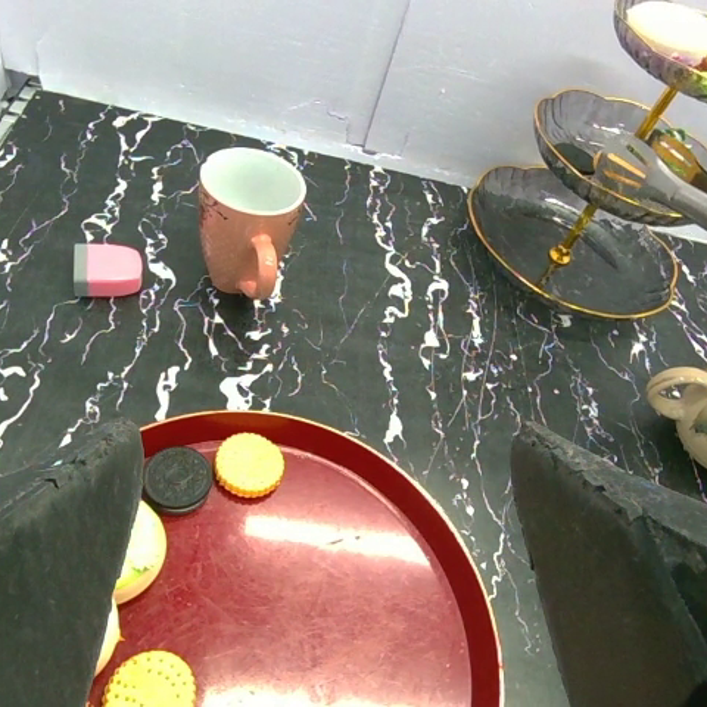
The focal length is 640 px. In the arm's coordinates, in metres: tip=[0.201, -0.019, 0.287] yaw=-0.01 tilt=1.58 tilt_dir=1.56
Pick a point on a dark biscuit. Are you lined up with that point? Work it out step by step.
Dark biscuit: pixel (177, 477)
Where the gripper would land if it went straight down: (210, 697)
Offset right in the image: about -0.037 m
Offset up in the image: about 0.126 m
Image right, in the arm's axes = (cos(yaw), sin(yaw)) = (cos(-0.01), sin(-0.01)) = (1.000, -0.010)
Image up, in the arm's axes = (-sin(yaw), cos(yaw)) = (0.010, 1.000)
Move = offset right * image right + offset up * image up = -0.037 * (1.000, -0.010) + 0.126 * (0.010, 1.000) = (-0.036, 0.126) m
New position = tip + move = (0.201, -0.019) + (-0.036, 0.126) = (0.165, 0.107) m
Distance to move = sqrt((-0.036)^2 + 0.126^2) = 0.131 m
Lined up (within 0.02 m)? 0.131 >= 0.02, so no
